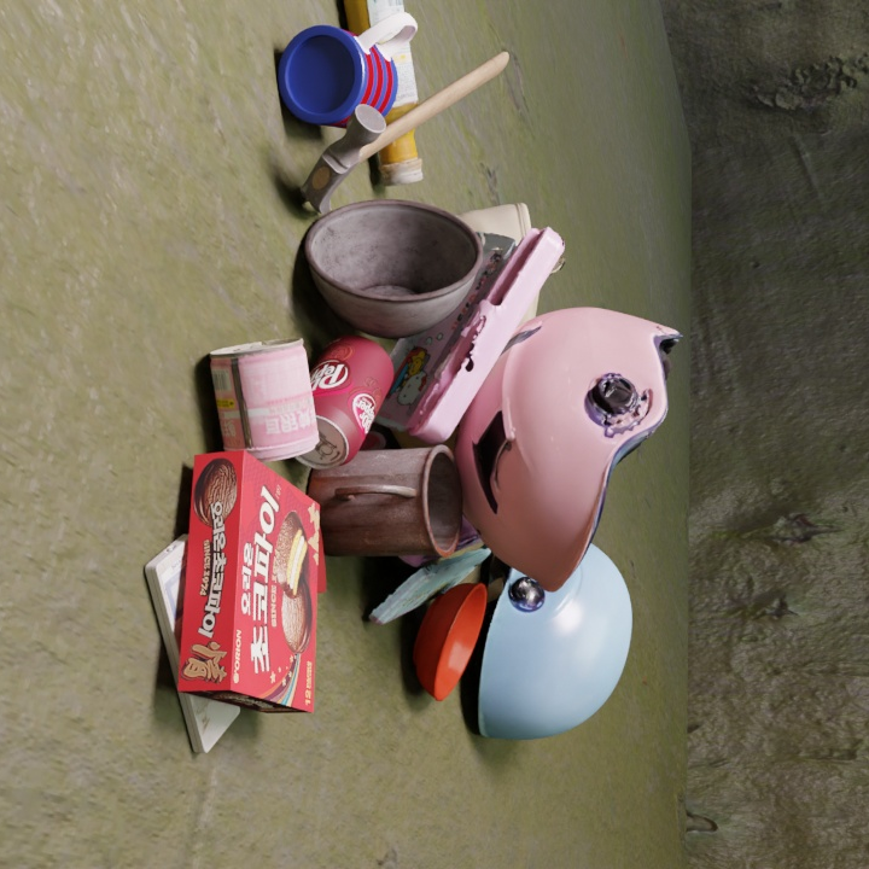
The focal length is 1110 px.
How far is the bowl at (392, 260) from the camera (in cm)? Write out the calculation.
Endpoints: (303, 257), (482, 257)
Physical span ≈ 14.9 cm
Span in pixels = 482 − 303 = 179 px
Depth = focal length × physical span ÷ span in pixels = 1110 × 14.9 ÷ 179 = 92.4 cm
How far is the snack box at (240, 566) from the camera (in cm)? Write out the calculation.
Endpoints: (248, 453), (234, 704)
Physical span ≈ 17.1 cm
Span in pixels = √((248 − 234)² + (704 − 453)²) = 251 px
Depth = focal length × physical span ÷ span in pixels = 1110 × 17.1 ÷ 251 = 75.6 cm
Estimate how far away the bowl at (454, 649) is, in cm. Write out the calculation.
Endpoints: (479, 583), (432, 698)
Physical span ≈ 12.2 cm
Span in pixels = √((479 − 432)² + (698 − 583)²) = 124 px
Depth = focal length × physical span ÷ span in pixels = 1110 × 12.2 ÷ 124 = 109.2 cm
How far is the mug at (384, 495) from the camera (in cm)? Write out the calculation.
Endpoints: (307, 493), (462, 493)
Physical span ≈ 12.4 cm
Span in pixels = 462 − 307 = 155 px
Depth = focal length × physical span ÷ span in pixels = 1110 × 12.4 ÷ 155 = 88.8 cm
